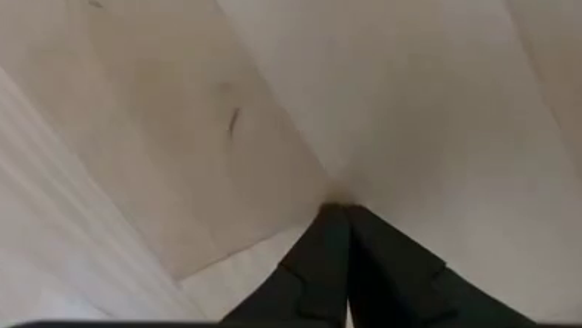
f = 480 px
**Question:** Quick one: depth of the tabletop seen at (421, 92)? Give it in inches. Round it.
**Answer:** 3 in

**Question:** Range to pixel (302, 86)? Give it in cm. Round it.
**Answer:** 8 cm

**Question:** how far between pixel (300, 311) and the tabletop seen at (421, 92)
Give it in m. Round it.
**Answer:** 0.04 m

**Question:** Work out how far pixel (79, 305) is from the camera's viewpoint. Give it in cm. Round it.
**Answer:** 11 cm

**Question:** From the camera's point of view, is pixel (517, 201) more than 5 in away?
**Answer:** no

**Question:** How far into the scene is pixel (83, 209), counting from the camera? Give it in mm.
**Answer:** 94 mm

